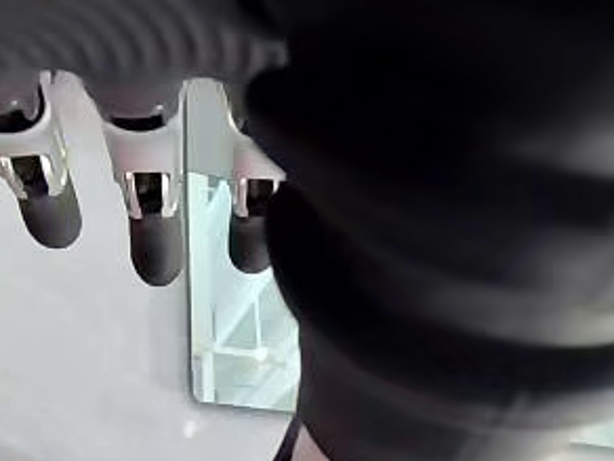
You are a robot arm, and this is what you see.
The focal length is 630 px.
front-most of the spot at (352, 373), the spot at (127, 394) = the spot at (352, 373)
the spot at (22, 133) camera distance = 16 cm
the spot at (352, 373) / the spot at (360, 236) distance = 2 cm
